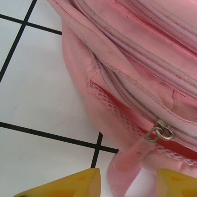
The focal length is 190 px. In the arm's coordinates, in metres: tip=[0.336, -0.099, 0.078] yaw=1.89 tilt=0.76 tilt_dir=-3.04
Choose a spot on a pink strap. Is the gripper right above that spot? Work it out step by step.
Pink strap: pixel (122, 183)
Spot straight below the gripper: (112, 171)
Offset right in the image ≈ 0.008 m
Offset up in the image ≈ -0.010 m
Image right, in the arm's axes = (cos(yaw), sin(yaw)) = (cos(1.89), sin(1.89)) = (-0.314, 0.949)
Image up, in the arm's axes = (-sin(yaw), cos(yaw)) = (-0.949, -0.314)
Move = offset right × image right + offset up × image up = 0.008 × (-0.314, 0.949) + (-0.010) × (-0.949, -0.314) = (0.007, 0.011) m
Target = tip + move = (0.336, -0.099) + (0.007, 0.011) = (0.343, -0.088) m
Length of the move = √(0.007² + 0.011²) = 0.013 m
Lined up (within 0.02 m)? 0.013 < 0.02, so yes
